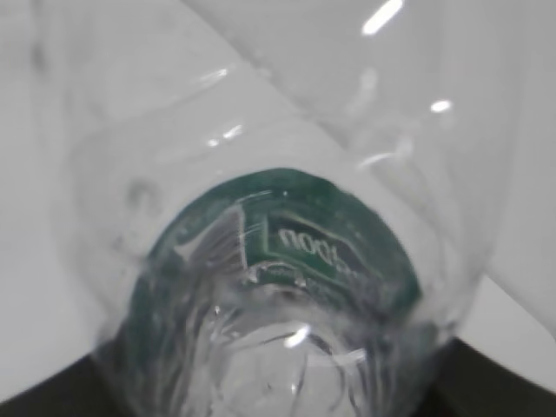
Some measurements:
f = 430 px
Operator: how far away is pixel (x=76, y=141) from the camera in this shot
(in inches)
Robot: 15.0 in
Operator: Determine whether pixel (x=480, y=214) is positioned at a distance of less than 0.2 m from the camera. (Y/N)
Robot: N
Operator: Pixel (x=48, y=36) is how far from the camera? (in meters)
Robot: 0.425 m
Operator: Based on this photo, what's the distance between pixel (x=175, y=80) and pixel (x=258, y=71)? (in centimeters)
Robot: 12.2 cm
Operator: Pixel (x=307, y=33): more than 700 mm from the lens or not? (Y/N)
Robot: N
